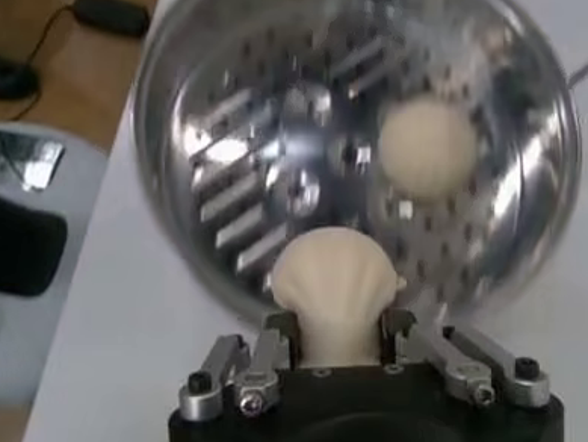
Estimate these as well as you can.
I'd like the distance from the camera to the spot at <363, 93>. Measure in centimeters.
40.3cm.

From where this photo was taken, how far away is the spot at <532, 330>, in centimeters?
50.3cm.

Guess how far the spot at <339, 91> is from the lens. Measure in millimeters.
404mm.

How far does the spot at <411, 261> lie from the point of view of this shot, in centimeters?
35.6cm.

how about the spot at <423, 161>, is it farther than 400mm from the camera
No.

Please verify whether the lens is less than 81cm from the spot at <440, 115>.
Yes.

